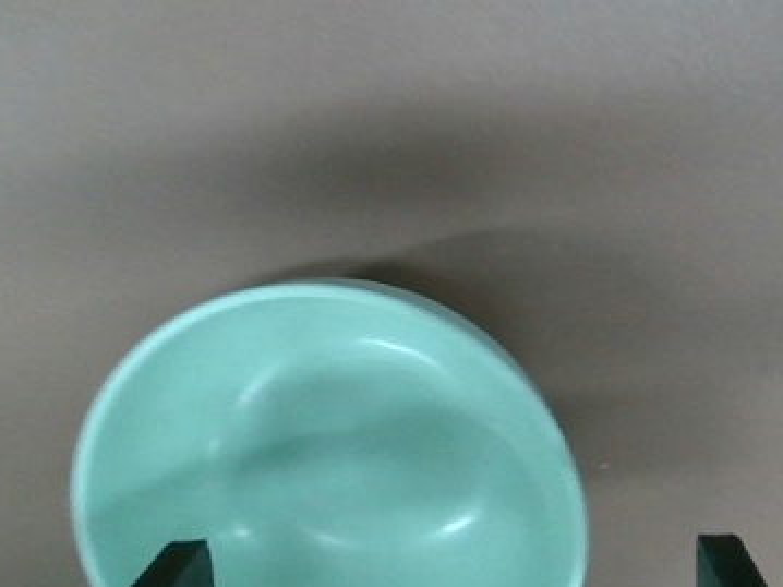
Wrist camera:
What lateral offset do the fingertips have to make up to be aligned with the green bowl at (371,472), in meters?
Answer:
Left: 0.032 m.
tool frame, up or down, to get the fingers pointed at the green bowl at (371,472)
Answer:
Down.
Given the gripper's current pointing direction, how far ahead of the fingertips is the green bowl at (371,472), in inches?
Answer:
3.9 in.
